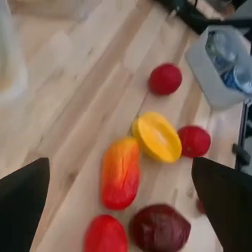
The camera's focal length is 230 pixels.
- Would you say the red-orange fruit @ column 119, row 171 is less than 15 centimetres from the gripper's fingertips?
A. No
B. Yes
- A
